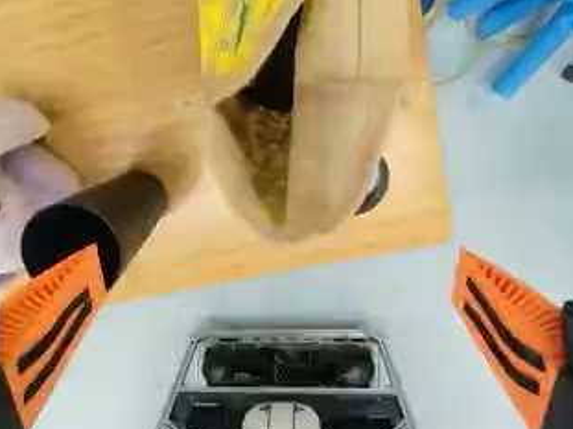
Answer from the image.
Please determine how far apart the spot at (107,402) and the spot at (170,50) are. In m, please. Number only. 1.35
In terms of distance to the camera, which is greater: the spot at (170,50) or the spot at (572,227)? spot at (572,227)
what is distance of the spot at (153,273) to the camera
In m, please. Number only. 0.56
